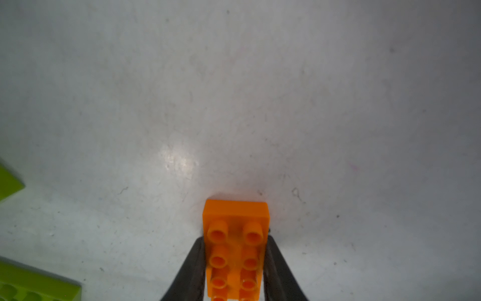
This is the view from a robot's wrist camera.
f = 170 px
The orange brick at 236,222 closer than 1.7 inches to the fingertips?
yes

